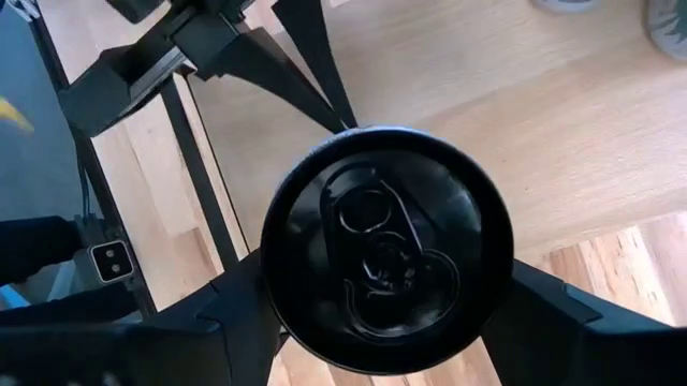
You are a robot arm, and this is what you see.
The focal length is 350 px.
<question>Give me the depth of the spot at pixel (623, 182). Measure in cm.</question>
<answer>20.8 centimeters</answer>
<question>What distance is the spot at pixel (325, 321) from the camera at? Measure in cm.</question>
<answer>8.6 centimeters</answer>
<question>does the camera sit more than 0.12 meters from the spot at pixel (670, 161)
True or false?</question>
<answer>true</answer>
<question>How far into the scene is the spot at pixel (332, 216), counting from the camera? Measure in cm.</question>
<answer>8.4 centimeters</answer>
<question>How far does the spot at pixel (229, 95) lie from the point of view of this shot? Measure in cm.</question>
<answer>24.3 centimeters</answer>
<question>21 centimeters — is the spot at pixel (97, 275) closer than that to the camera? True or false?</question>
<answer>false</answer>
